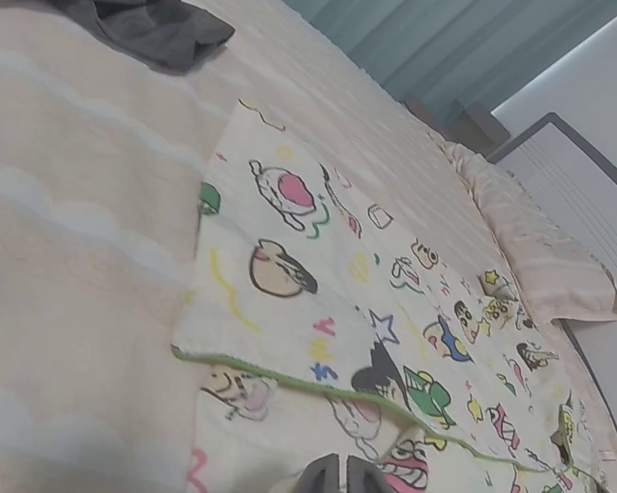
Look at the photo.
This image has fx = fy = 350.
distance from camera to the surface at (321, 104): 45 cm
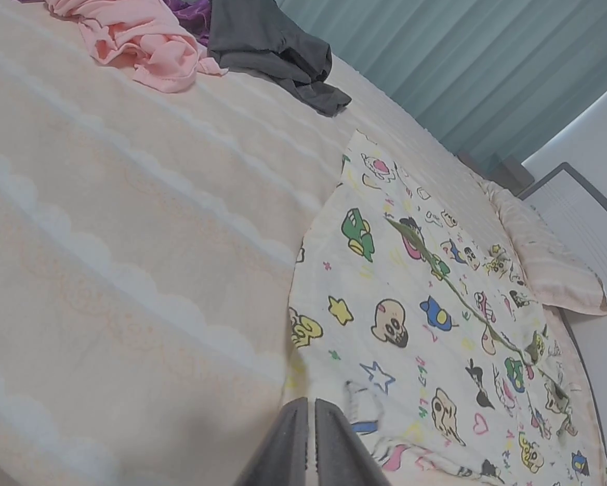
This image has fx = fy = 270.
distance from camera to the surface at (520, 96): 121 cm
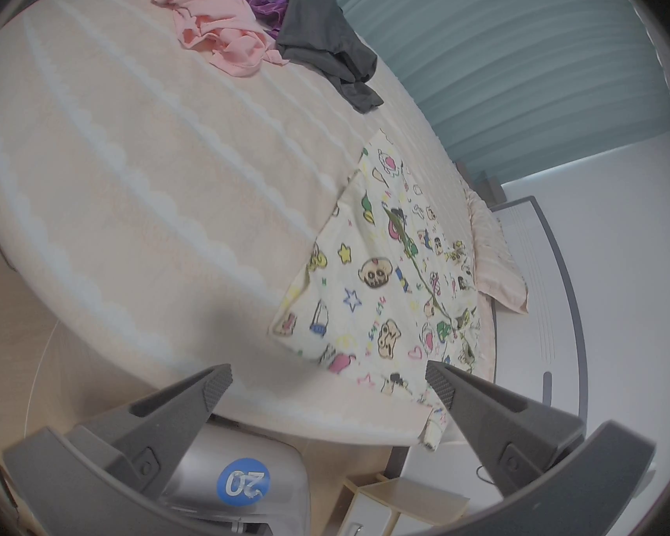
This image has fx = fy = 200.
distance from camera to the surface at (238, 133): 16 cm
